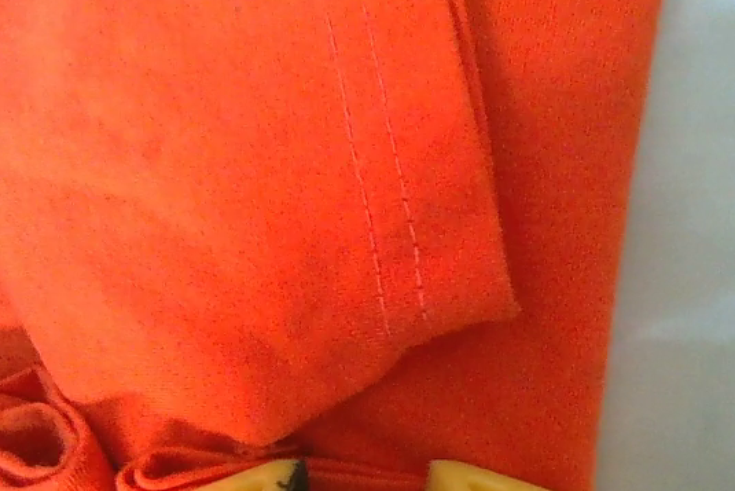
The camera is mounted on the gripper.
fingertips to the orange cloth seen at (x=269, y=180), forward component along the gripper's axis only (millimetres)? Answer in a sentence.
The approach-axis offset between the TCP and the orange cloth seen at (x=269, y=180) is 17 millimetres.

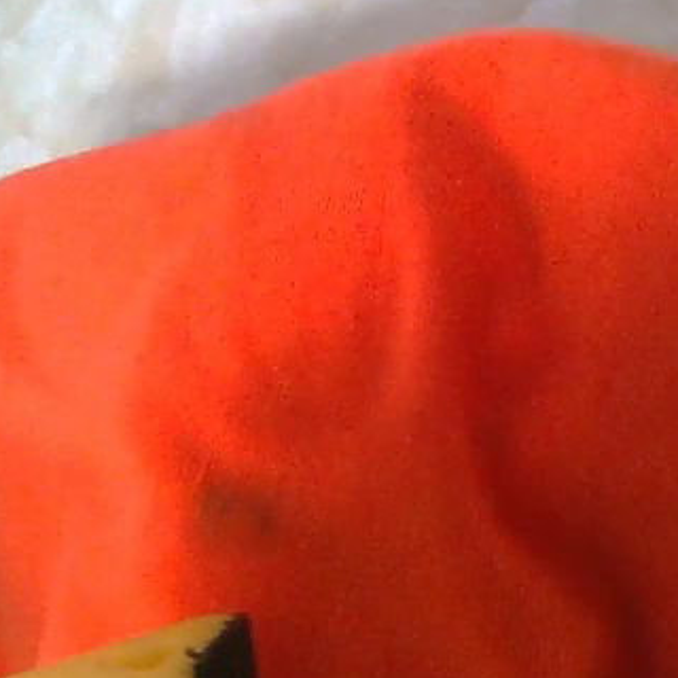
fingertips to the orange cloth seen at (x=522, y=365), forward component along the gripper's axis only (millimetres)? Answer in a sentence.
The approach-axis offset between the TCP and the orange cloth seen at (x=522, y=365) is 24 millimetres.

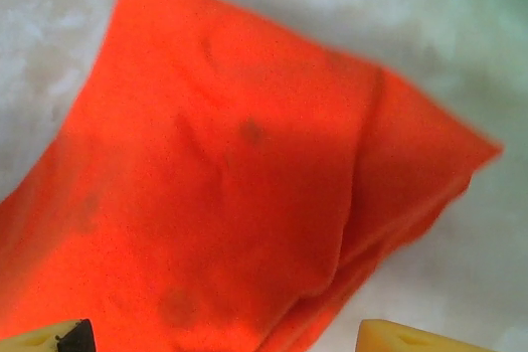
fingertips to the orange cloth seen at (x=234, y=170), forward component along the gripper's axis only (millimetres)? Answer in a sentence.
The approach-axis offset between the TCP and the orange cloth seen at (x=234, y=170) is 75 millimetres.

